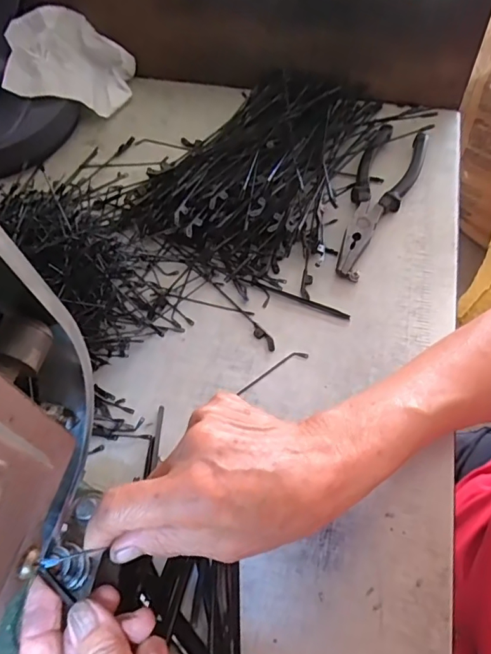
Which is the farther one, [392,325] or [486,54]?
[486,54]

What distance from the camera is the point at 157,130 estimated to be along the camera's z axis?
512 millimetres

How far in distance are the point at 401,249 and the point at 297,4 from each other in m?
0.263

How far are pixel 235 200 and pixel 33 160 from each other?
22.2 centimetres

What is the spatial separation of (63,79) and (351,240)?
0.337 m

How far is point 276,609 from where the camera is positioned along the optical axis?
0.913 feet

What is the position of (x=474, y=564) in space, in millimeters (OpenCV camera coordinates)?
(162, 169, 327)

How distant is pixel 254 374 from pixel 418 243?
19.2 centimetres

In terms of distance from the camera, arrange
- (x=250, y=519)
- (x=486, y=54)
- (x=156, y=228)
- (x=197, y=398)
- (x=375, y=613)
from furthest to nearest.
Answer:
(x=486, y=54) → (x=156, y=228) → (x=197, y=398) → (x=375, y=613) → (x=250, y=519)

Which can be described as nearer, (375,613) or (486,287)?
(375,613)

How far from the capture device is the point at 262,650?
0.881 feet

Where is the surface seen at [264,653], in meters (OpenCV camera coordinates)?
(0.011, 0.186, 0.268)

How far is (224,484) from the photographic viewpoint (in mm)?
215

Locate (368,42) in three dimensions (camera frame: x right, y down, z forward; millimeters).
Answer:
(124, -287, 481)

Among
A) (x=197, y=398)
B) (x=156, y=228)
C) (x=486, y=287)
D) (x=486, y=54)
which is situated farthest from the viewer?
(x=486, y=287)

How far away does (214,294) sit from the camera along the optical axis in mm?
399

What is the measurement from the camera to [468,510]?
0.360 meters

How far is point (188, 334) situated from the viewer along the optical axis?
1.257ft

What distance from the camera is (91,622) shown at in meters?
0.220

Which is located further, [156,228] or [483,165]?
[483,165]

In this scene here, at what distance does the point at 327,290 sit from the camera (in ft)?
1.290

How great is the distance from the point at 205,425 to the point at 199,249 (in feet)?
0.733

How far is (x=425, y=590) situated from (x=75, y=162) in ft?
1.573
